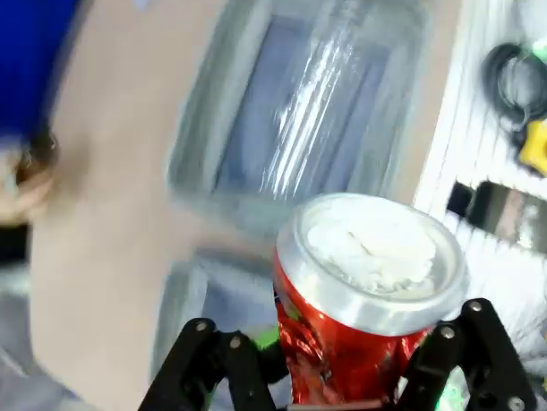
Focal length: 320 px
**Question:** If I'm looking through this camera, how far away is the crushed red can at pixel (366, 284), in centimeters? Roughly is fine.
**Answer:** 9 centimeters

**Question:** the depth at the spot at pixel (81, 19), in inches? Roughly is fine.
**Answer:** 18 inches

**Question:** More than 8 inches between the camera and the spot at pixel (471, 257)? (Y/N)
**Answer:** Y

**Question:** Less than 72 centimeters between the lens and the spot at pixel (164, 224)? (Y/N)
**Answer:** Y

